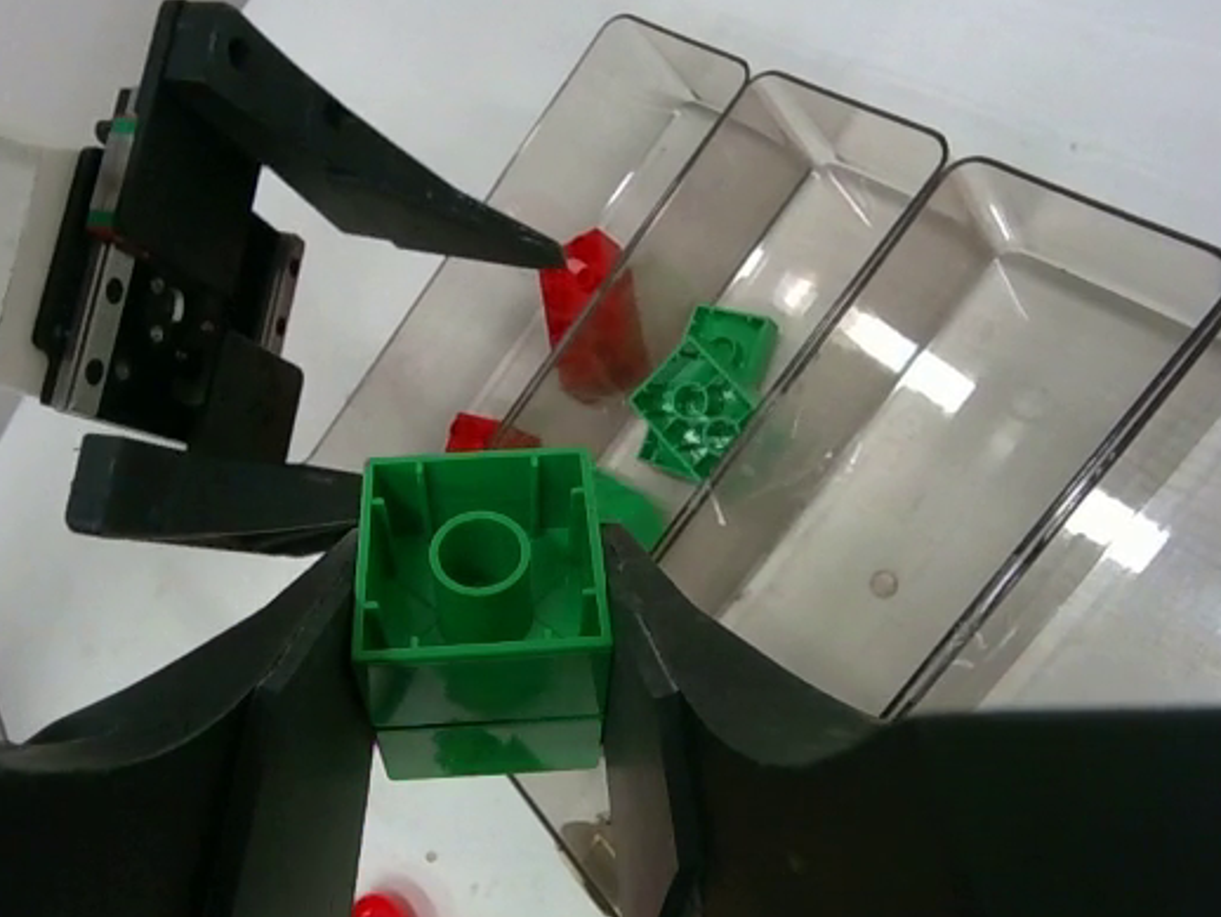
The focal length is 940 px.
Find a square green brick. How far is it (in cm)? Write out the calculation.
Position in the image: (482, 614)
Opposite edges: (470, 453), (487, 721)
Size in pixels = √((487 − 470)² + (721 − 453)²) = 269 px
Actual size ≈ 3.7 cm
Distance = focal length × actual size ÷ size in pixels = 940 × 3.7 ÷ 269 = 12.9 cm
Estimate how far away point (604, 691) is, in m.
0.122
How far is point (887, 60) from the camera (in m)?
0.352
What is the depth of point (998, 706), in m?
0.269
